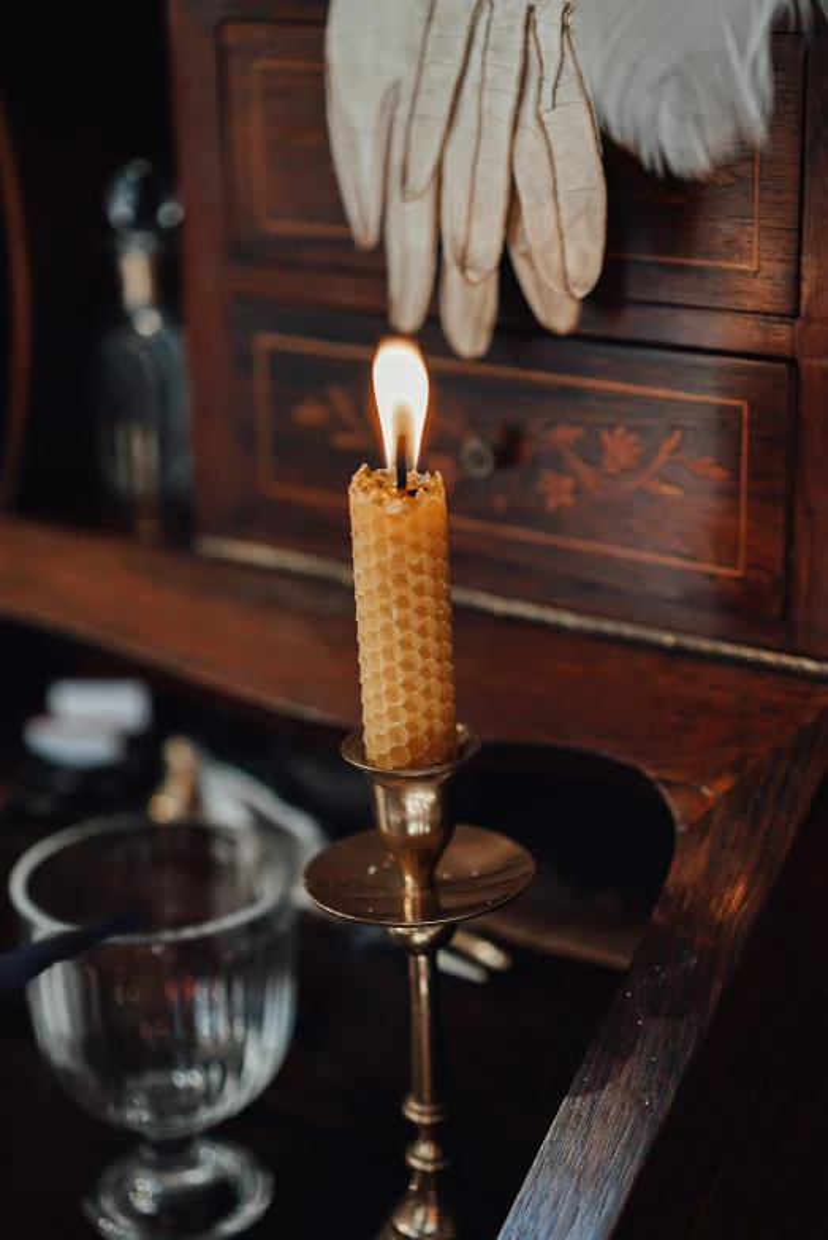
**Question:** I want to know how far the glass rim seen at (116, 829) is from the camera.
**Answer:** The glass rim seen at (116, 829) sits 76.9 centimetres from the camera.

**Question:** What depth would a depth sensor at the camera report for the lit candle seen at (402, 581)?
**Answer:** The camera sees the lit candle seen at (402, 581) at a depth of 57.7 centimetres.

**Question:** Work out how far pixel (683, 106) is from the camera's viewpoint.
**Answer:** Judging by eye, pixel (683, 106) is 62.6 centimetres from the camera.

**Question:** Depth reading at pixel (390, 30)?
**Answer:** Looking through the camera, pixel (390, 30) is about 67.0 centimetres away.

**Question:** Camera-wise, pixel (37, 407) or pixel (569, 355), which is closer?
**Answer:** Measured from the camera, the closer of pixel (37, 407) and pixel (569, 355) is pixel (569, 355).

